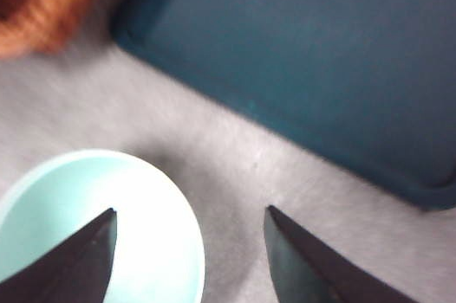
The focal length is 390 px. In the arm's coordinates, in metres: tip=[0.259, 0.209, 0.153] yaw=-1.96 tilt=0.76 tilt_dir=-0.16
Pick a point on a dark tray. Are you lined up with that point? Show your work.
Dark tray: pixel (316, 29)
Going straight down, the gripper lands at: (232, 248)
Error right in the picture ≈ 0.063 m
Error up in the picture ≈ 0.146 m
Picture right, in the arm's axes = (cos(yaw), sin(yaw)) = (cos(-1.96), sin(-1.96)) = (-0.379, -0.925)
Picture up, in the arm's axes = (-sin(yaw), cos(yaw)) = (0.925, -0.379)
Move = error right * picture right + error up * picture up = 0.063 * (-0.379, -0.925) + 0.146 * (0.925, -0.379) = (0.111, -0.114) m
Target = tip + move = (0.259, 0.209) + (0.111, -0.114) = (0.370, 0.095) m
Distance to move = sqrt(0.111^2 + (-0.114)^2) = 0.159 m
Lined up (within 0.02 m)? 0.159 >= 0.02, so no
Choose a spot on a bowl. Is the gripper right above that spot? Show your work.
Bowl: pixel (157, 282)
Going straight down, the gripper lands at: (232, 248)
Error right in the picture ≈ -0.048 m
Error up in the picture ≈ -0.021 m
Picture right, in the arm's axes = (cos(yaw), sin(yaw)) = (cos(-1.96), sin(-1.96)) = (-0.379, -0.925)
Picture up, in the arm's axes = (-sin(yaw), cos(yaw)) = (0.925, -0.379)
Move = error right * picture right + error up * picture up = -0.048 * (-0.379, -0.925) + (-0.021) * (0.925, -0.379) = (-0.001, 0.052) m
Target = tip + move = (0.259, 0.209) + (-0.001, 0.052) = (0.258, 0.261) m
Distance to move = sqrt((-0.001)^2 + 0.052^2) = 0.052 m
Lined up (within 0.02 m)? 0.052 >= 0.02, so no
